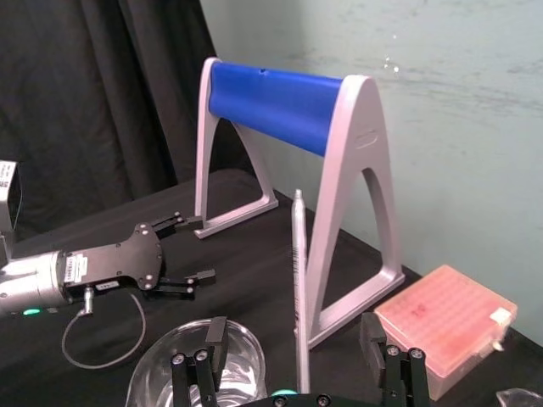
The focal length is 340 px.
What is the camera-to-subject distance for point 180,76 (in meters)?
0.835

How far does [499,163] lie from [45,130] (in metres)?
1.201

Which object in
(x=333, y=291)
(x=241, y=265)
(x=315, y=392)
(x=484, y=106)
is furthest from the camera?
(x=484, y=106)

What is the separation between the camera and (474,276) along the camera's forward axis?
68.5 cm

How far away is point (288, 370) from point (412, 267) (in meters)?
0.575

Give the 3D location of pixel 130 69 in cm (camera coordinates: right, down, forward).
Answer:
(-39.0, -37.5, 89.4)

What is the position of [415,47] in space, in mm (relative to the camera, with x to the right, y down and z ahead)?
(255, -295, 603)

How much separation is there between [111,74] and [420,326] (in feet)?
3.053

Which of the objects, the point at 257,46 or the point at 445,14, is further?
the point at 257,46

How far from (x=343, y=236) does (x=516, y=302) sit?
0.381m

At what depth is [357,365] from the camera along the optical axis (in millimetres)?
351

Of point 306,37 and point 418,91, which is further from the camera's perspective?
point 306,37

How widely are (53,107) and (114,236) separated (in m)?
0.649

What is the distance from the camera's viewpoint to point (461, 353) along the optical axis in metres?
0.294

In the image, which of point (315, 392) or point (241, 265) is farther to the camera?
point (241, 265)

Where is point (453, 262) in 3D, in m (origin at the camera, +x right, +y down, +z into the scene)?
(0.387, 0.116, 0.719)

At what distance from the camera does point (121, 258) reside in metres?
0.349

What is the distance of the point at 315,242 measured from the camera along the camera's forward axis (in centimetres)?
32.3

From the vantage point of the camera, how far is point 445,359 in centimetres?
29.0

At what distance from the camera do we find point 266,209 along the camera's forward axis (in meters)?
0.628

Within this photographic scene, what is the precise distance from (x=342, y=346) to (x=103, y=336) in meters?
0.291

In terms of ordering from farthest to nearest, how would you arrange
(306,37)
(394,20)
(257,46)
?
(257,46)
(306,37)
(394,20)

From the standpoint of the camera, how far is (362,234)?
939 millimetres
